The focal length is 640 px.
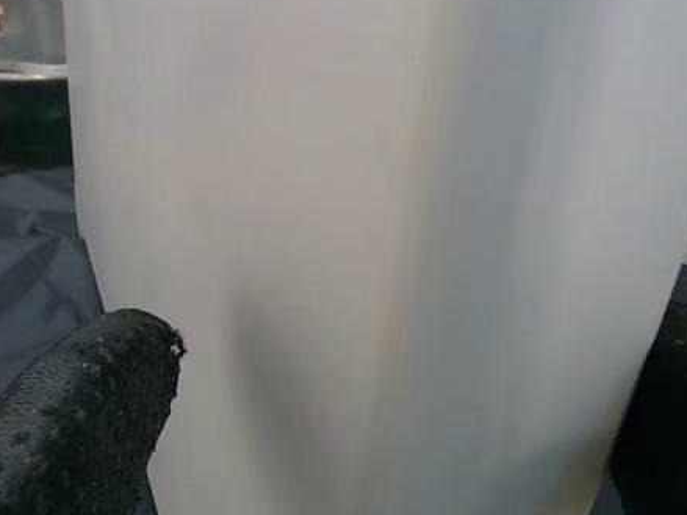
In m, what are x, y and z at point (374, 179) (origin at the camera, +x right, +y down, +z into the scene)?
(0.003, -0.008, 0.065)

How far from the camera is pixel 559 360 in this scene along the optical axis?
2.74 inches

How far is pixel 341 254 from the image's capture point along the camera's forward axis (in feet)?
0.242

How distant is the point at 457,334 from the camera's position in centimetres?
6.5

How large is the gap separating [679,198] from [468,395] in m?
0.030

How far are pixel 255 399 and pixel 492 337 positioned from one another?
5.6 centimetres

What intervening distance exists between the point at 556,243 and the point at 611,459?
3.9cm

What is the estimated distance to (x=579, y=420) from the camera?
0.075 m

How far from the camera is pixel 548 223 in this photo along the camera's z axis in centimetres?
6.3

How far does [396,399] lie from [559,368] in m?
0.018

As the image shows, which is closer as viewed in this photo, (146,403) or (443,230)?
(443,230)

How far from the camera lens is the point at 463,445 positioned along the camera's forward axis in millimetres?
71

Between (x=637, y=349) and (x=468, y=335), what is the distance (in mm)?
23

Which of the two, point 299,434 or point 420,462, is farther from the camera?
point 299,434

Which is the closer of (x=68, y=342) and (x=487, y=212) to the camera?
(x=487, y=212)

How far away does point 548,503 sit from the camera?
0.258 feet

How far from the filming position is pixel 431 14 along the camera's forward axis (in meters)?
0.056

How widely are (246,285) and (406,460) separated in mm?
47

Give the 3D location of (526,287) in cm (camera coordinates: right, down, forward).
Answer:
(1.8, 0.3, 6.5)

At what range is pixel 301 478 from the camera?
9.2 centimetres

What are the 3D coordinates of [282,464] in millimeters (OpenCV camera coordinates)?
(-10, 33, 100)
